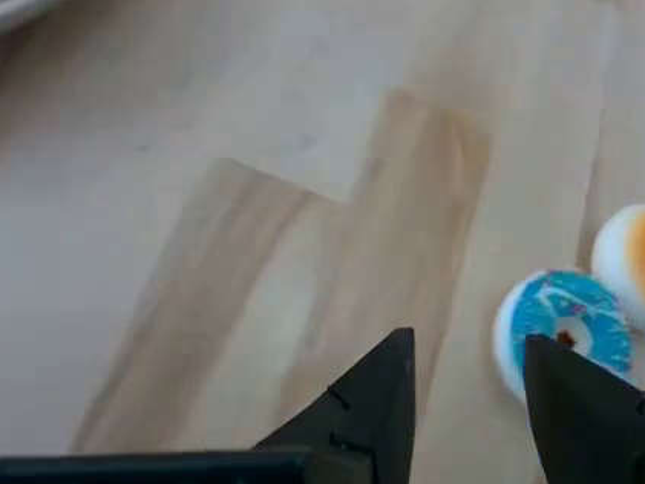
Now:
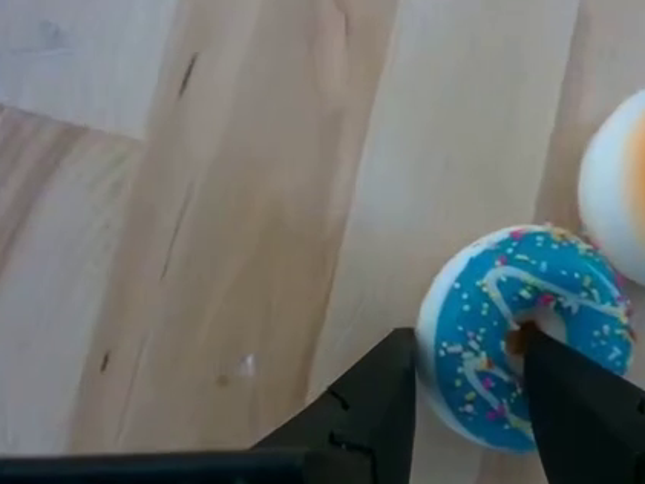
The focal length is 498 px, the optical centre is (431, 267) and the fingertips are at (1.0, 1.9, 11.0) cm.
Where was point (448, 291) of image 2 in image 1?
[517, 301]
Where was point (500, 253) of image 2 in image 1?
[546, 279]
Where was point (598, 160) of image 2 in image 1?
[605, 244]
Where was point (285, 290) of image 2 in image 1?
[425, 300]
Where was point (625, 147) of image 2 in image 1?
[623, 237]
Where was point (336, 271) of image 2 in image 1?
[456, 292]
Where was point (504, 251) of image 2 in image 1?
[548, 279]
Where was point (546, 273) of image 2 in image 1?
[574, 291]
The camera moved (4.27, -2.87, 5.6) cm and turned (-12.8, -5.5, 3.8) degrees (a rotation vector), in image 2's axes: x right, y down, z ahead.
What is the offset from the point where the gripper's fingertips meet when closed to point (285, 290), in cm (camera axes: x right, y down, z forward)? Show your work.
Match in image 1: (425, 300)
Lens distortion: small
With the camera's turn undone = (425, 300) rotated by (12.8, 5.5, -3.8) degrees = (472, 187)
Shift in x = 472 − 285 = 187 px
Pixels from centre = 472 − 431 = 41 px
Depth = (focal length × move right − pixels from centre × move ahead) / shift = (498 × 4.27 − 41 × 5.6) / 187 = (2126.46 − 229.6) / 187 = 1896.86 / 187 = 10.1 cm
Right of the camera = (x − centre x) × depth / focal length = (285 − 431) × 10.1 / 498 = -3.0 cm
Down from the camera = (y − centre y) × depth / focal length = (290 − 267) × 10.1 / 498 = 0.5 cm
Offset = (right, down, depth) − fingertips = (-3.0, 0.5, 10.1) − (1.0, 1.9, 11.0) = (-4.0, -1.4, -0.9) cm
Would closing now pinch that exact spot? maybe
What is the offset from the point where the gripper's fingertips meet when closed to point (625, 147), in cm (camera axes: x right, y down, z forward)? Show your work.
Match in image 1: (623, 237)
Lens distortion: small
With the camera's turn undone = (623, 237) rotated by (12.8, 5.5, -3.8) degrees = (684, 102)
Shift in x = 684 − 625 = 59 px
Pixels from centre = 684 − 431 = 253 px
Depth = (focal length × move right − pixels from centre × move ahead) / shift = (498 × 4.27 − 253 × 5.6) / 59 = (2126.46 − 1416.8) / 59 = 709.66 / 59 = 12.0 cm
Right of the camera = (x − centre x) × depth / focal length = (625 − 431) × 12.0 / 498 = 4.7 cm
Down from the camera = (y − centre y) × depth / focal length = (147 − 267) × 12.0 / 498 = -2.9 cm
Offset = (right, down, depth) − fingertips = (4.7, -2.9, 12.0) − (1.0, 1.9, 11.0) = (3.7, -4.8, 1.0) cm
Would closing now pinch that exact spot? no
